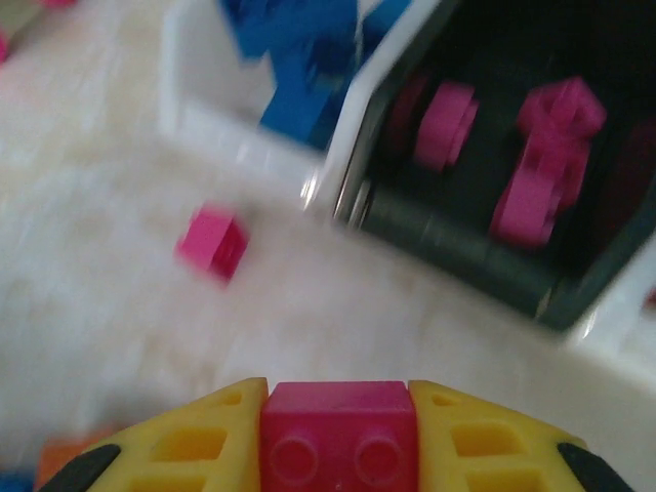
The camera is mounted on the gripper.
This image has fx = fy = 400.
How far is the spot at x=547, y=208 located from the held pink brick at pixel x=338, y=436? 16.6cm
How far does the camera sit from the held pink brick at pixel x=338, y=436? 7.7cm
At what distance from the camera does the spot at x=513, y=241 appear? 20.0cm
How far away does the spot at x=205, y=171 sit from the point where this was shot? 26.1cm
